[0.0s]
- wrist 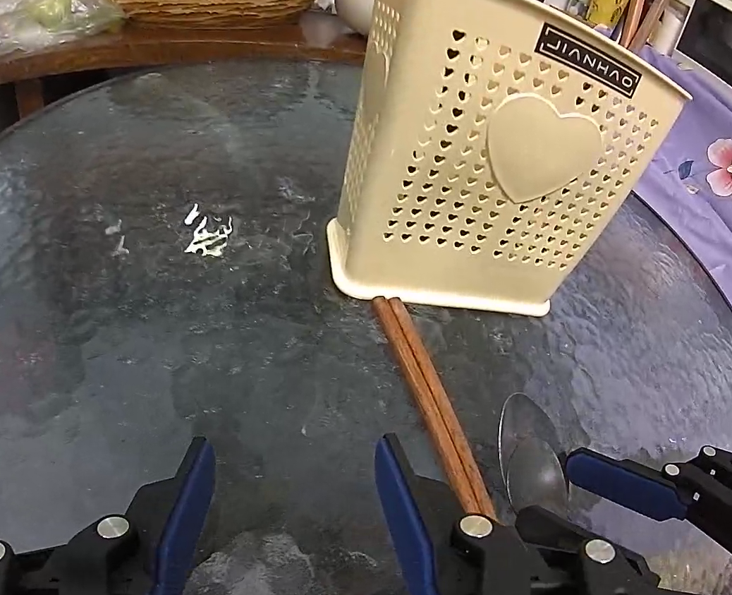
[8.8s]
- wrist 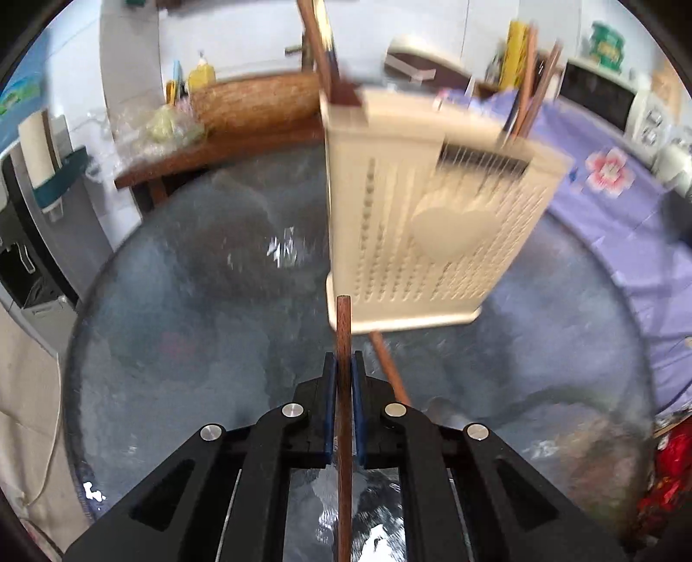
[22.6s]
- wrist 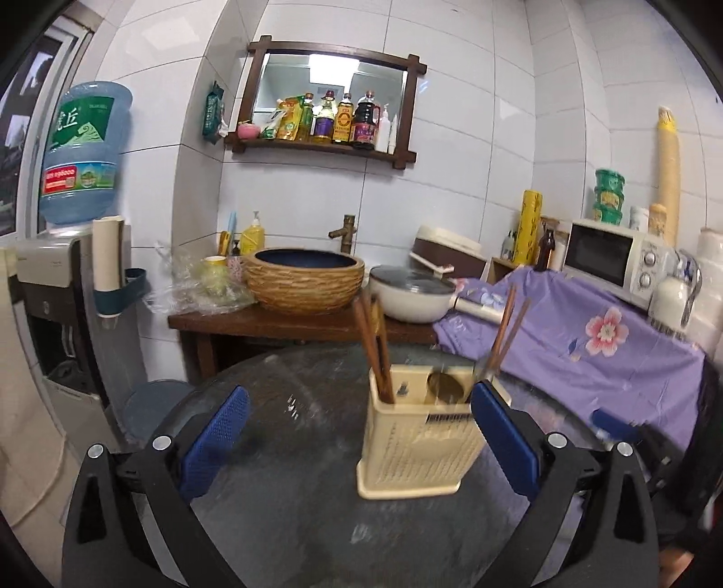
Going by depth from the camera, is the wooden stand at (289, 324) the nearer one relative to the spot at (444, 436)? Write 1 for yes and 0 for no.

0

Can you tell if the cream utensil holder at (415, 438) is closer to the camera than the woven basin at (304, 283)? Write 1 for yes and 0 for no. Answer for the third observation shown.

1

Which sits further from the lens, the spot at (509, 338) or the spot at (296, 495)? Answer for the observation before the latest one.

The spot at (509, 338)

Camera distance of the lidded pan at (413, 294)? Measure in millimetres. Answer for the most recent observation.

773 mm

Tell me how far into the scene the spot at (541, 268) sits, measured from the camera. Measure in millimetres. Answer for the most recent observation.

972 mm

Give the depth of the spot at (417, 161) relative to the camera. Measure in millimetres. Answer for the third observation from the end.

164 mm

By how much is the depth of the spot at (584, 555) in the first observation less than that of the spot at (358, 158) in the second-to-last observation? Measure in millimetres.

31 mm

